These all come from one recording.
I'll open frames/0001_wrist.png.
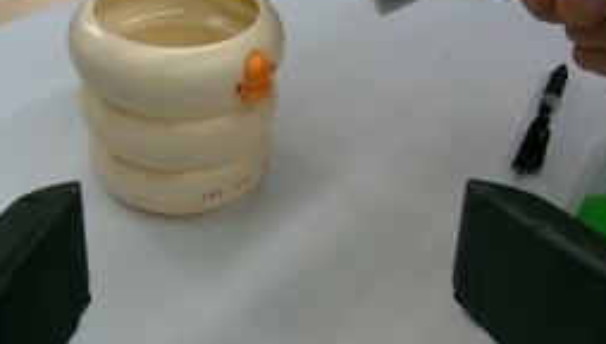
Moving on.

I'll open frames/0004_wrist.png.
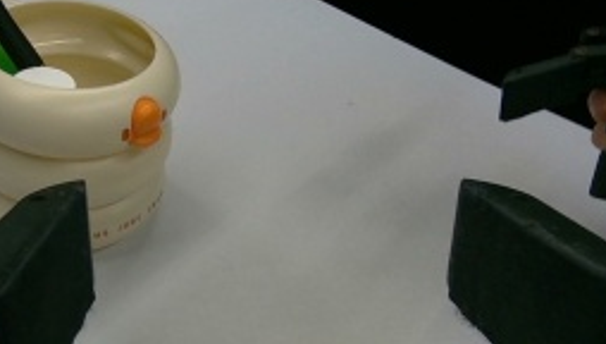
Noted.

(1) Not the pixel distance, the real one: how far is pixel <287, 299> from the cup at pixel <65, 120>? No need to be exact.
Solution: 147mm
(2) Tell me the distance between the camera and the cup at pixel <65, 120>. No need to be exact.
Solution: 194mm
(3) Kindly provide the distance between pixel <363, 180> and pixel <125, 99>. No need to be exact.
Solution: 204mm
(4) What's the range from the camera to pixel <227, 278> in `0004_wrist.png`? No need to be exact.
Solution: 273mm
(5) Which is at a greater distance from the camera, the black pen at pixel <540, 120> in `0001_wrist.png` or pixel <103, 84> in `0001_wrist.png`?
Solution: the black pen at pixel <540, 120> in `0001_wrist.png`
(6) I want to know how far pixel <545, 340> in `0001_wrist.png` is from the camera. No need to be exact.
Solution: 84mm
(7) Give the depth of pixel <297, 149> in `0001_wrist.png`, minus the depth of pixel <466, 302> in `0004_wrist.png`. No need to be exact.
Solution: 231mm
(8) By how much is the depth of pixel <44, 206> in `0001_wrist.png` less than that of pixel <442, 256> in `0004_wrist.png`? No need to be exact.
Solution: 259mm
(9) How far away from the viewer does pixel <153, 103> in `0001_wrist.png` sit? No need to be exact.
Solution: 214mm
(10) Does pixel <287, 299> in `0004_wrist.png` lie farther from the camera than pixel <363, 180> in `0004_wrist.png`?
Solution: no
